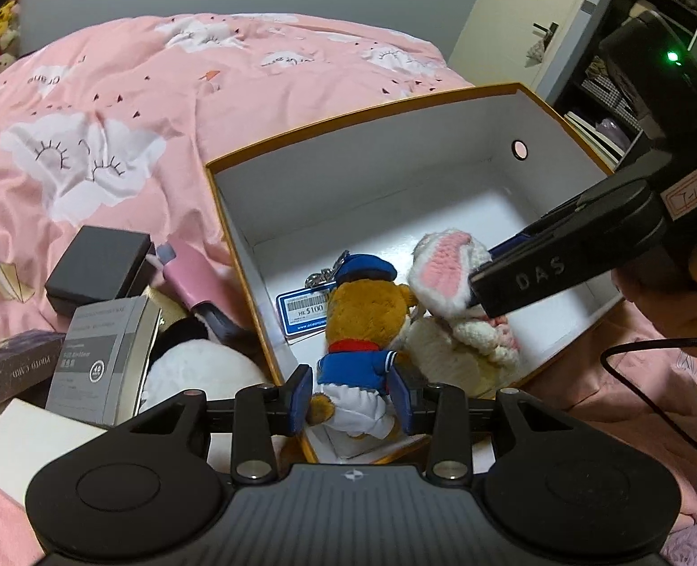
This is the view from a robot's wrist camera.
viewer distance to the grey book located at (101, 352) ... 15 centimeters
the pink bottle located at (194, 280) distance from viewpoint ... 21 centimeters
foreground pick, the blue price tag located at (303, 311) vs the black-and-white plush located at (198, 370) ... the black-and-white plush
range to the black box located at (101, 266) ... 20 centimeters
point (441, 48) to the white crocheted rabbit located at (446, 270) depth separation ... 196 centimeters
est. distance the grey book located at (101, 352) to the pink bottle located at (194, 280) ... 8 centimeters
